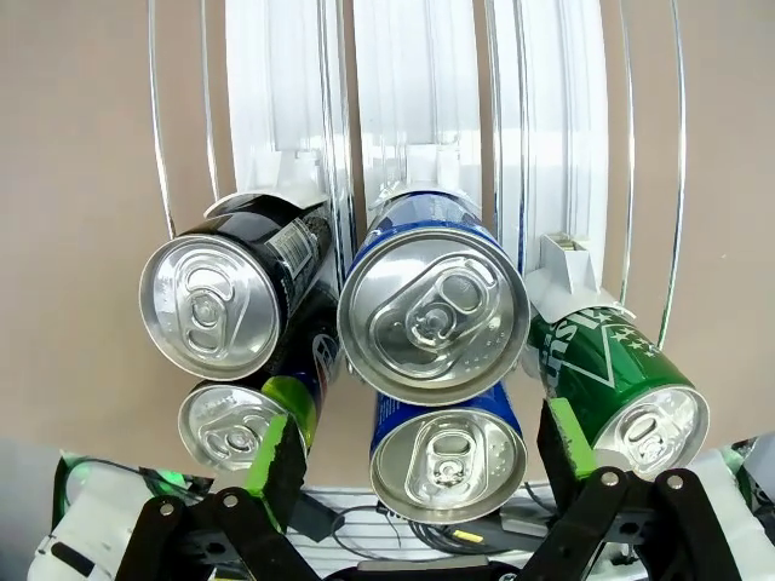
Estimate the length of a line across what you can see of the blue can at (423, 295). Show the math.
Real size ≈ 5.1 cm
Endpoints: (352, 267), (525, 336)
Size in the image = √((525 − 352)² + (336 − 267)²) = 186 px
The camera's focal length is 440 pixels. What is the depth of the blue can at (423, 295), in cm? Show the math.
Distance from the camera = focal length × real size ÷ size in the image = 440 × 5.1 ÷ 186 = 12.1 cm
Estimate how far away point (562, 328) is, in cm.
18.2
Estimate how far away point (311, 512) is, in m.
0.521
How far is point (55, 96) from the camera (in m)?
0.222
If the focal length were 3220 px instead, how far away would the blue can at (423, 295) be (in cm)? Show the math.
Distance from the camera = focal length × real size ÷ size in the image = 3220 × 5.1 ÷ 186 = 88.3 cm
